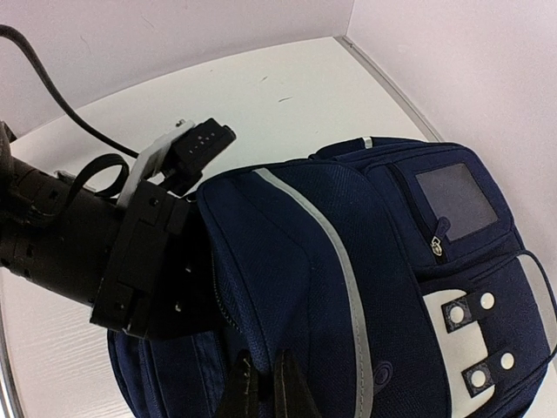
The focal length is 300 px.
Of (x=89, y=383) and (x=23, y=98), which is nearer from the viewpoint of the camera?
(x=89, y=383)

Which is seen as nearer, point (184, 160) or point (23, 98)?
point (184, 160)

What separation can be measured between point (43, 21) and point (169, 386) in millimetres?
514

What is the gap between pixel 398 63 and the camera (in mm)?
498

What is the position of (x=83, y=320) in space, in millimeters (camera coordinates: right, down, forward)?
(-228, 134, 295)

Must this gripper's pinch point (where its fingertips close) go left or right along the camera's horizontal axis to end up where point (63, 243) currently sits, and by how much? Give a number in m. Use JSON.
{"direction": "left", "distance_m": 0.094}

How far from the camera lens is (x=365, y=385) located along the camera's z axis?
125 mm

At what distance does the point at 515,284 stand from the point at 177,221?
29.0 cm

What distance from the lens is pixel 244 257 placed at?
12.0cm

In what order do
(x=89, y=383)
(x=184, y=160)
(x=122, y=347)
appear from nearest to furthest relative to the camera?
(x=184, y=160) < (x=122, y=347) < (x=89, y=383)

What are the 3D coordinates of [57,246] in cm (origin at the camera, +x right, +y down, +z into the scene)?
(-9.5, 1.6, 10.9)

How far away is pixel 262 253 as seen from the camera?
128 mm

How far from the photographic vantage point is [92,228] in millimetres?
119

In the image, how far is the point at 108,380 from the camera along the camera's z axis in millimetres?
267

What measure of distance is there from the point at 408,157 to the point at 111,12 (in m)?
0.476

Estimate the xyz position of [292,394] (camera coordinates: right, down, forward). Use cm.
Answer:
(0.5, 4.6, 6.5)

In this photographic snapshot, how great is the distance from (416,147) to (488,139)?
0.198 meters

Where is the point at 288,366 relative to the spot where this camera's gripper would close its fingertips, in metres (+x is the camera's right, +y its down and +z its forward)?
(0.002, -0.006, -0.015)

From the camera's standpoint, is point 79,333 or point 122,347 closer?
point 122,347

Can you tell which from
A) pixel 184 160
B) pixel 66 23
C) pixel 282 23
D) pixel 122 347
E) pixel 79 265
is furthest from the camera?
pixel 282 23

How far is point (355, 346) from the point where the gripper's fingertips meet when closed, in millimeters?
55

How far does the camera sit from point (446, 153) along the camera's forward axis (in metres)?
0.291

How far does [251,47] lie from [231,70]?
0.098 m

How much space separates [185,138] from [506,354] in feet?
1.003

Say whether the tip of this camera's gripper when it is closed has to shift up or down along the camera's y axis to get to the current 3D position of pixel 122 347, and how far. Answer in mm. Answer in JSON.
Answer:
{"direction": "down", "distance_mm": 63}

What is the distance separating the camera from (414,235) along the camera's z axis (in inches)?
9.82

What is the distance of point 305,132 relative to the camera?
0.431 m
